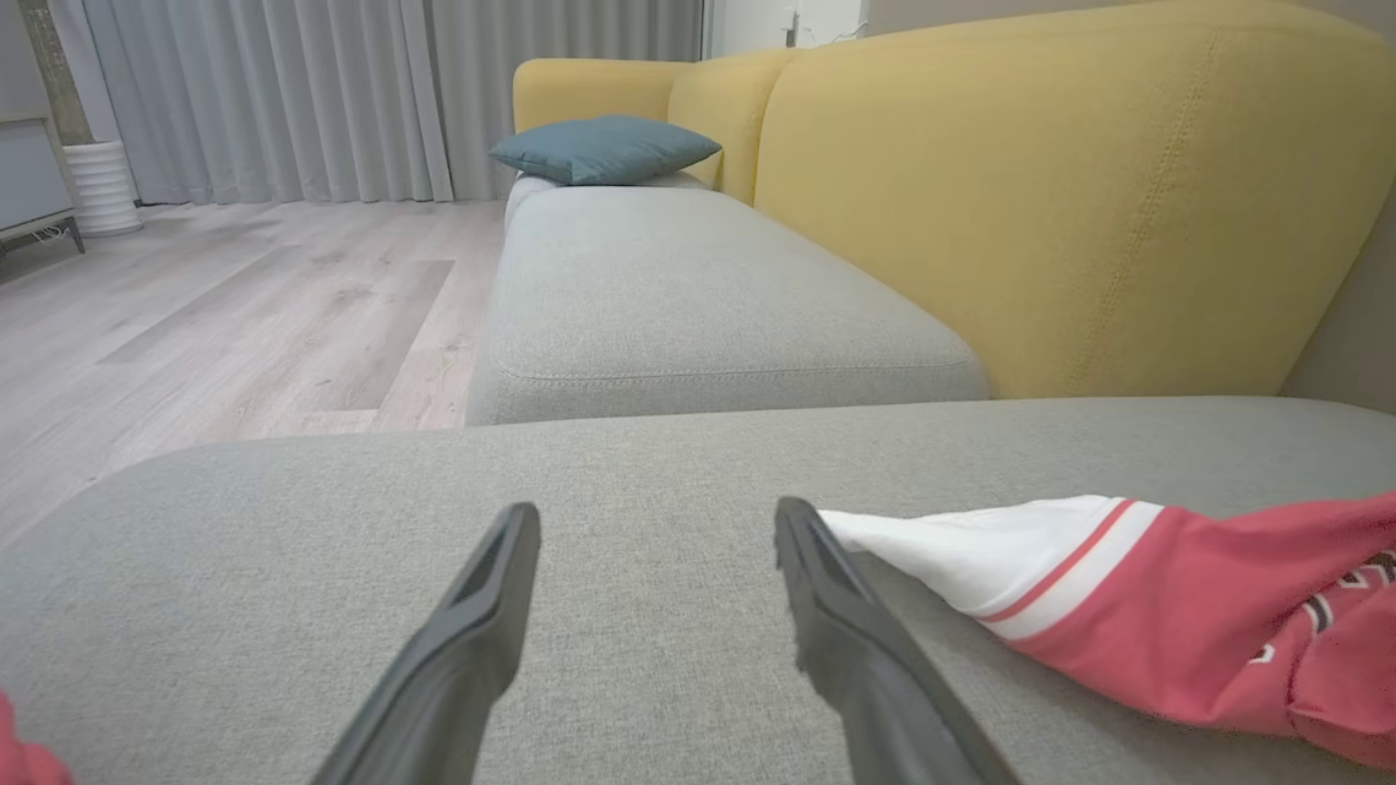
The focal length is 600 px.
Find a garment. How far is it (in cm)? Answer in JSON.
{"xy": [1244, 622], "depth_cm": 19.6}
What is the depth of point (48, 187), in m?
2.077
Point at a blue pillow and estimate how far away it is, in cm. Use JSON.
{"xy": [601, 151], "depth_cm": 151.6}
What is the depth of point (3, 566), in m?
0.288
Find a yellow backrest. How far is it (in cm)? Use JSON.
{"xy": [1097, 175], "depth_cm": 54.9}
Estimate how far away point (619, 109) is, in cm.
247.5
